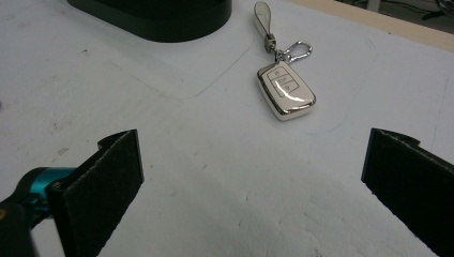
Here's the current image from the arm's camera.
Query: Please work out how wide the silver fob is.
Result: 4.0 cm
